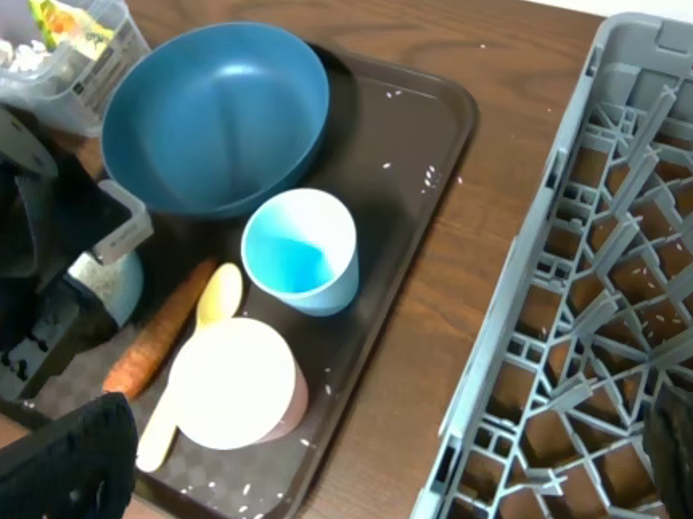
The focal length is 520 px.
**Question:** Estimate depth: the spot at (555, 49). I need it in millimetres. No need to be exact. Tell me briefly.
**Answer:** Looks like 472 millimeters.

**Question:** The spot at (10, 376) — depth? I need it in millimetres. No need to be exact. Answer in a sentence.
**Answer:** I'd estimate 305 millimeters.

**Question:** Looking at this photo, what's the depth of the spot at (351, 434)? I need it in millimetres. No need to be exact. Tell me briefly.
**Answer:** 376 millimeters.

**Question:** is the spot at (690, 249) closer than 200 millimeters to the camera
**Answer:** No.

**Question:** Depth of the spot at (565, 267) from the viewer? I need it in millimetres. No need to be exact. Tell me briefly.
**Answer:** Estimated at 379 millimeters.

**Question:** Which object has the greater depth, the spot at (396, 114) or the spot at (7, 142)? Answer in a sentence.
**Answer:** I think the spot at (396, 114).

